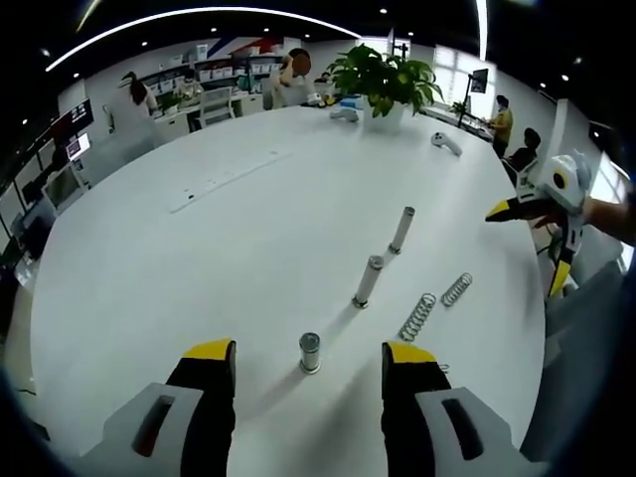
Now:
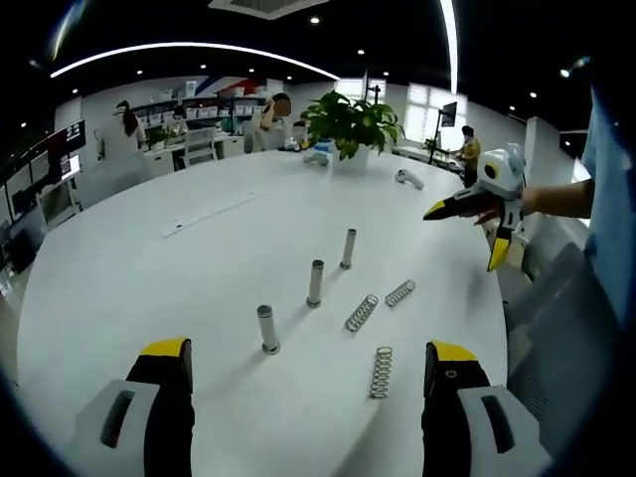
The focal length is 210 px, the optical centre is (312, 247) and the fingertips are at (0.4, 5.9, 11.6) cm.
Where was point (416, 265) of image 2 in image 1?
[470, 252]
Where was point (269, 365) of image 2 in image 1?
[310, 385]
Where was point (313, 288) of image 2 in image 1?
[364, 287]
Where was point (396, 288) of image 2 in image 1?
[452, 284]
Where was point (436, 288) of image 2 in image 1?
[493, 284]
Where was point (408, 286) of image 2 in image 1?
[465, 281]
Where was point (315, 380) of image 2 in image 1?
[364, 404]
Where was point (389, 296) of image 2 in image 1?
[445, 294]
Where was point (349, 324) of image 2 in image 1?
[404, 332]
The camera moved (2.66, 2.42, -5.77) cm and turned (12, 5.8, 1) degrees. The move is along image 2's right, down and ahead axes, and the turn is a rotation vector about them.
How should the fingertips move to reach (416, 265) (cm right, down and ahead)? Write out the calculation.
In image 1: (470, 252)
Lens distortion: too large to triangulate
Depth ≈ 30.7 cm
Right of the camera ≈ 16.8 cm
Down from the camera ≈ 3.0 cm
Offset = (right, down, depth) - fingertips = (16.8, 3.0, 30.7) - (0.4, 5.9, 11.6) = (16.4, -2.9, 19.1) cm
Would closing now pinch that exact spot? no
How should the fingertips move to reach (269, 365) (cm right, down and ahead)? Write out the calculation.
In image 1: (310, 385)
Lens distortion: too large to triangulate
Depth ≈ 16.7 cm
Right of the camera ≈ -3.9 cm
Down from the camera ≈ 10.7 cm
Offset = (right, down, depth) - fingertips = (-3.9, 10.7, 16.7) - (0.4, 5.9, 11.6) = (-4.3, 4.8, 5.1) cm
Would closing now pinch that exact spot? no
